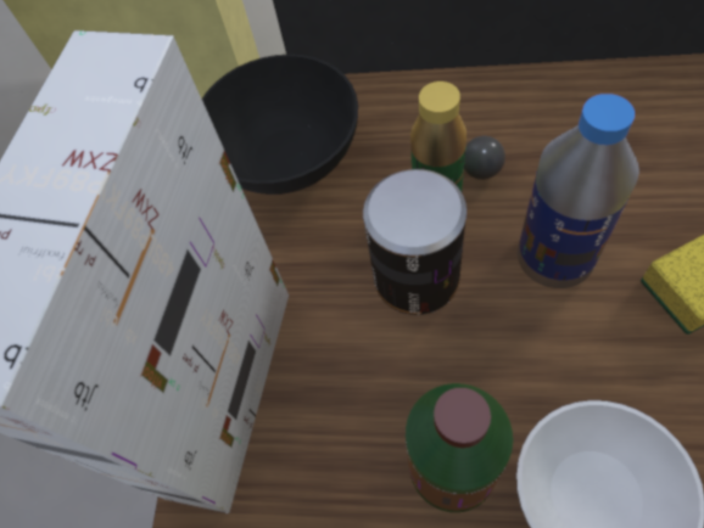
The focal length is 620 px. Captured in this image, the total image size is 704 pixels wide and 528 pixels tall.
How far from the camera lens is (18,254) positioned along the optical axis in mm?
242

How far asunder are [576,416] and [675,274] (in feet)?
0.461

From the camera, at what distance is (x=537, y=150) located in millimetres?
592

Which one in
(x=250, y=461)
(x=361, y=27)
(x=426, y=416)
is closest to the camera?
(x=426, y=416)

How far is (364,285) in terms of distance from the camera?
0.541 meters

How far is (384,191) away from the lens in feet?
1.486

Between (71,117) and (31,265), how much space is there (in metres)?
0.076

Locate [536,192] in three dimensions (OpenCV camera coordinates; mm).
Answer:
(133, -51, 448)

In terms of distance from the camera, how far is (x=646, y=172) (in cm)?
56.7

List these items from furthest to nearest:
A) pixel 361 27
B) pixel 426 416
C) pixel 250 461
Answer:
pixel 361 27, pixel 250 461, pixel 426 416

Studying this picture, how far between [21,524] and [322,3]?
46.82 inches

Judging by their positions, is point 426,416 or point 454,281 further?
point 454,281

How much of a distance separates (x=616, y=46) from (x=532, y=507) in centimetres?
81.1

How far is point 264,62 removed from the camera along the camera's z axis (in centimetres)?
60.9

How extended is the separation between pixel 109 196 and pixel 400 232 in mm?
221

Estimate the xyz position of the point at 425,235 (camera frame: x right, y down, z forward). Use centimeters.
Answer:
(5.1, -2.0, 43.1)

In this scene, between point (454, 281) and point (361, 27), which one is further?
point (361, 27)

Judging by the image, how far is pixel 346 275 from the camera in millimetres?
548

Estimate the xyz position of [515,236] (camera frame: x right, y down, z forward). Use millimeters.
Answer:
(145, -24, 549)

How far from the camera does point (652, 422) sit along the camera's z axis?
42.3 centimetres

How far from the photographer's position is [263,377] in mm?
501

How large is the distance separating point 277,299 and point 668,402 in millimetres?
312
